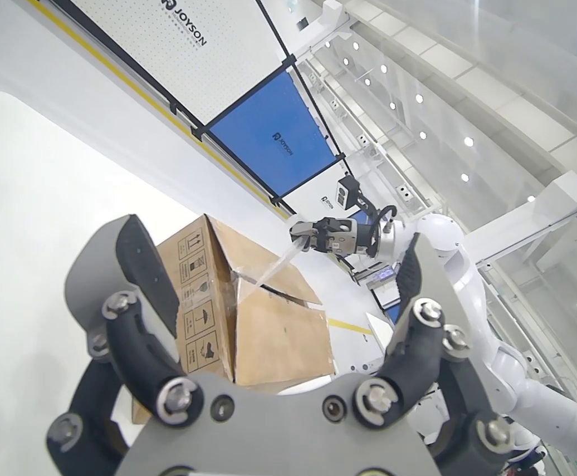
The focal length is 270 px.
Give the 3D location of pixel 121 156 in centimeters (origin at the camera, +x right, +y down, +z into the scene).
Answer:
(-99.8, -48.4, 149.7)

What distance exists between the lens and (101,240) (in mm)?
80

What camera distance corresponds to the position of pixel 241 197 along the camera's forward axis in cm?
280.2

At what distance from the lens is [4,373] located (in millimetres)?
240

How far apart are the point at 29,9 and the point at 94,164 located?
6.230 feet

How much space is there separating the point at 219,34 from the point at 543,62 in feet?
20.60

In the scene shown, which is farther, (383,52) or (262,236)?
(383,52)

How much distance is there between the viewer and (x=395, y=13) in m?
6.24

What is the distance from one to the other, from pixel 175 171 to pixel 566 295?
8885mm

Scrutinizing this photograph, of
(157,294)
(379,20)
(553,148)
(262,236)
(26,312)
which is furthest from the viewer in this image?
(379,20)

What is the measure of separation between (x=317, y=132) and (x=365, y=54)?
6.27 metres

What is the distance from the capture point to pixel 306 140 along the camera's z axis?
118.87 inches

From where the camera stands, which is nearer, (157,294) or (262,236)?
(157,294)

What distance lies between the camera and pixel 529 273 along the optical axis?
7.16 m

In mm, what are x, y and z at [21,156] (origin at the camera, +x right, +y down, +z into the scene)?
(-386, -116, 345)

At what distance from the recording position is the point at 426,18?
576.1cm

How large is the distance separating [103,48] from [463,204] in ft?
26.98

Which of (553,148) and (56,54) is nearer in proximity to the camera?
(56,54)

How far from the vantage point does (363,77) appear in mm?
7538

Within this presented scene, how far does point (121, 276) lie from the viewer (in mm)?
76

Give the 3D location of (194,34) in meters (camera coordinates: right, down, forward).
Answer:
(-0.730, -1.570, 1.886)

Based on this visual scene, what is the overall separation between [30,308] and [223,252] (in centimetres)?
23.4

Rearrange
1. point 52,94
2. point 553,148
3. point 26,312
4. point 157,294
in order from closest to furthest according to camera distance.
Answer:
point 157,294 → point 26,312 → point 52,94 → point 553,148
